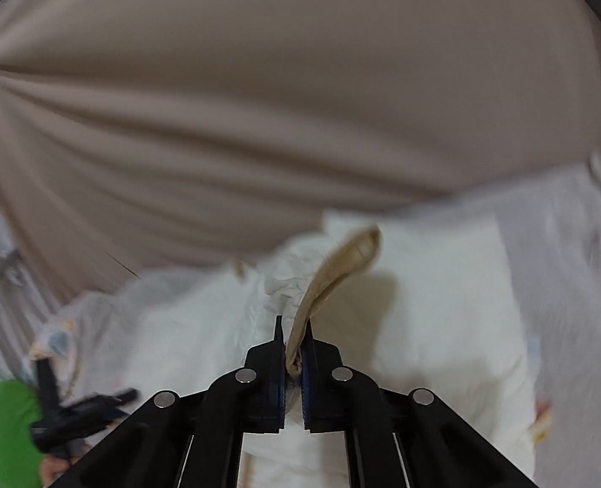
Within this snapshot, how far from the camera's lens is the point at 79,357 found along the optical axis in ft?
1.426

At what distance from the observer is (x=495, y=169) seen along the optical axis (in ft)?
0.838

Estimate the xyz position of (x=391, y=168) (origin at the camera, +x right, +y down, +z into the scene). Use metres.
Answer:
(0.105, -0.088, 0.278)

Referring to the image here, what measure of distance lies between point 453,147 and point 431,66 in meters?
0.100

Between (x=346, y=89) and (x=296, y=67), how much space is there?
5.2 centimetres

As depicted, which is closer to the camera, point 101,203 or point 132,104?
point 132,104

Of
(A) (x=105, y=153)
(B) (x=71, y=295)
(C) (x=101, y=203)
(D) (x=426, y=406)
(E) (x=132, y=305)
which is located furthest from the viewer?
(B) (x=71, y=295)

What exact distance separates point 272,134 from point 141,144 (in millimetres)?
174

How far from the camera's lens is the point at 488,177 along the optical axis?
26.6 cm

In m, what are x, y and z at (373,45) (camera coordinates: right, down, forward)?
(0.067, -0.183, 0.180)

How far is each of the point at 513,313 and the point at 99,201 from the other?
59.5cm

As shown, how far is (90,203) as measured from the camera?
0.369m

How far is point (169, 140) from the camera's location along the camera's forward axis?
26.7cm

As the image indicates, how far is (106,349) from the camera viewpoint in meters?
0.425

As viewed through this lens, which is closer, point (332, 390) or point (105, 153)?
point (332, 390)

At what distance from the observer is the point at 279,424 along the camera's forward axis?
0.060 m

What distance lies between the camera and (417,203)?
313mm

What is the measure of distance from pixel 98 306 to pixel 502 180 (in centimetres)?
92.6

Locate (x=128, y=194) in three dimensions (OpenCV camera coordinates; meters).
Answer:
(-0.268, -0.083, 0.339)

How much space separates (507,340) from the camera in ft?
0.487

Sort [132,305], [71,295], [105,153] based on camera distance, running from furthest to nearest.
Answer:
1. [71,295]
2. [132,305]
3. [105,153]

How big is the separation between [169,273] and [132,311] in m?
0.117

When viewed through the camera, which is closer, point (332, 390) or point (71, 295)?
point (332, 390)
